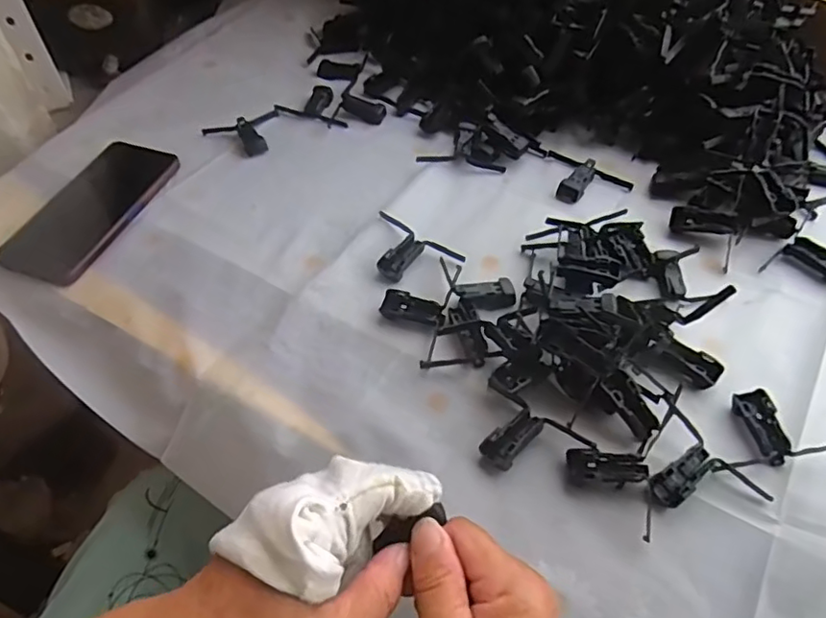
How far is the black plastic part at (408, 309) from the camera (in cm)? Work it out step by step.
Endpoints: (381, 304), (444, 316)
Physical size ≈ 4.9 cm
Size in the image = √((444 - 381)² + (316 - 304)²) = 64 px
Focal length ≈ 600 px
Distance = focal length × physical size / size in the image = 600 × 4.9 / 64 = 45.9 cm
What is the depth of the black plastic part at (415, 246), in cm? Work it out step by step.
Endpoints: (379, 212), (465, 261)
Physical size ≈ 8.1 cm
Size in the image = √((465 - 379)² + (261 - 212)²) = 99 px
Distance = focal length × physical size / size in the image = 600 × 8.1 / 99 = 49.1 cm
